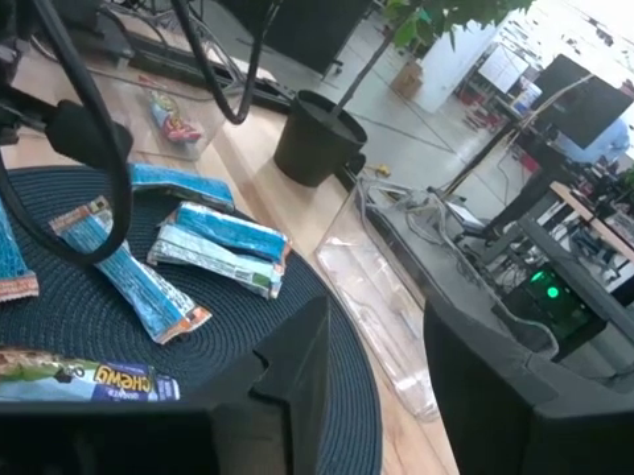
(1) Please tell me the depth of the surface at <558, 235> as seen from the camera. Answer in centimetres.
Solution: Around 289.6 cm.
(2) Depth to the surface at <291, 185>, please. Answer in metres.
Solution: Around 0.604 m.
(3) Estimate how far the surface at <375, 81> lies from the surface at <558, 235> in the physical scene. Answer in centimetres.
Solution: Around 309.7 cm.
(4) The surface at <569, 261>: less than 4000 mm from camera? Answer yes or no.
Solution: Yes.
